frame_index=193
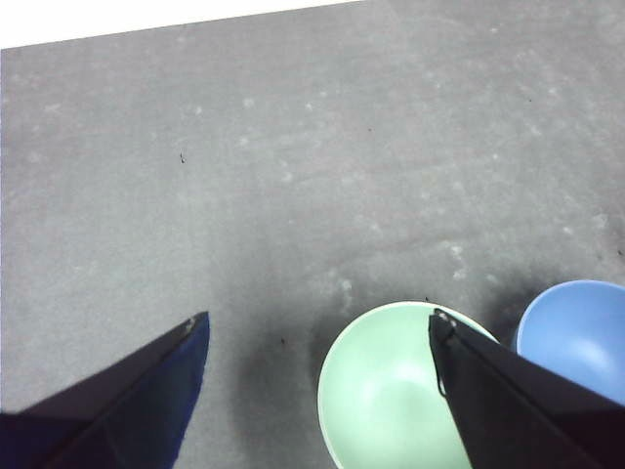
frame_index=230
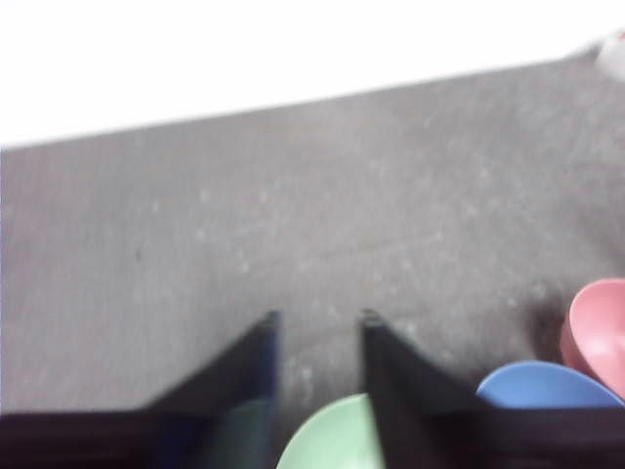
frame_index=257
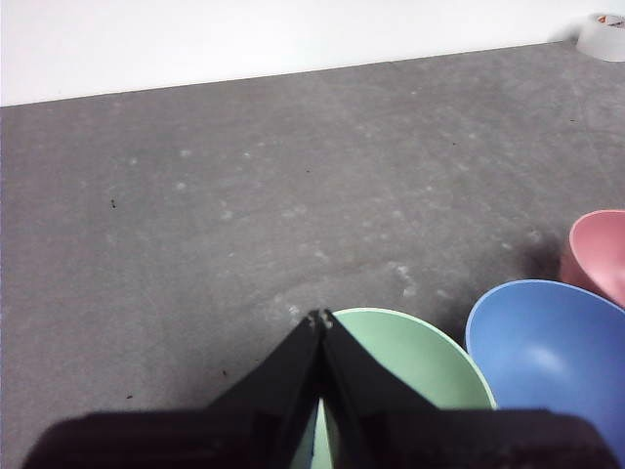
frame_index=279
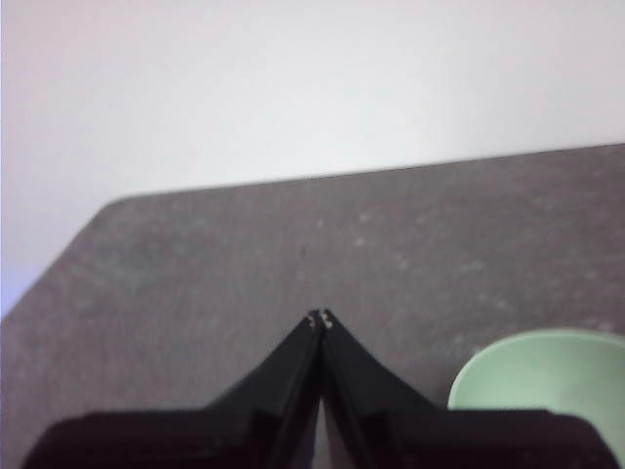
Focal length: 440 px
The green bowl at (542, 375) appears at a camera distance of 31.3 cm.
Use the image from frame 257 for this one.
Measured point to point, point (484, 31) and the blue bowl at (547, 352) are 75.5 cm apart.
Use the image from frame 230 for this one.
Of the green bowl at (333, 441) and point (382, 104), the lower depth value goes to the green bowl at (333, 441).
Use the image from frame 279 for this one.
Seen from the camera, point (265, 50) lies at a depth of 74.6 cm.
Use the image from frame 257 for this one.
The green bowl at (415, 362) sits 33.4 cm from the camera.
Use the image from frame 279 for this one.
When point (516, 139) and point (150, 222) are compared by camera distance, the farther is point (516, 139).
